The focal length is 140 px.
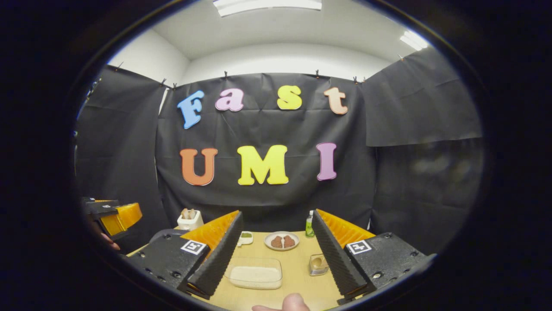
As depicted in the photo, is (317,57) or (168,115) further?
(317,57)

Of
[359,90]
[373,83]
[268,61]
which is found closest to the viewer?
[373,83]

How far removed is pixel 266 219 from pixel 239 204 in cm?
22.8

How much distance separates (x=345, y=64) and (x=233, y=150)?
76.71 inches

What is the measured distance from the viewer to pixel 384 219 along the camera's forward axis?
0.725 m

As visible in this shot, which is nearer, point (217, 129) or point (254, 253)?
point (254, 253)

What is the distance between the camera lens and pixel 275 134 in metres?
1.003

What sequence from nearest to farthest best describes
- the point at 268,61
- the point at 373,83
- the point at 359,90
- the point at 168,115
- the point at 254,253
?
the point at 254,253
the point at 168,115
the point at 373,83
the point at 359,90
the point at 268,61

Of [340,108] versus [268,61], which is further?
[268,61]

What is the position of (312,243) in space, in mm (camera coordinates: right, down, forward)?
(213, 565, 644)

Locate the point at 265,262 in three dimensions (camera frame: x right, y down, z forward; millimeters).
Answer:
(-55, 575, 483)

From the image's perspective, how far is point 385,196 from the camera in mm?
777

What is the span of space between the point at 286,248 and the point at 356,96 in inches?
58.52

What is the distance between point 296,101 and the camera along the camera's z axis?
3.381 feet

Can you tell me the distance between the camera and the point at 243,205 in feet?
3.016

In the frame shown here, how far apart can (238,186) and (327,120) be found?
2.922 ft

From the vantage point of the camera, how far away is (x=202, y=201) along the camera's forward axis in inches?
34.54

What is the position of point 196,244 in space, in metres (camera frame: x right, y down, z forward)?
(-0.052, 0.064, 0.061)

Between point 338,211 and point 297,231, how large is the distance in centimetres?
36.7

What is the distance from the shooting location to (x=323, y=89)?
41.83 inches

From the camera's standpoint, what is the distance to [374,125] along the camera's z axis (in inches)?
33.47

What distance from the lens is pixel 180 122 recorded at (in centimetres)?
85.6

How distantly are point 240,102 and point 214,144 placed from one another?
0.417m
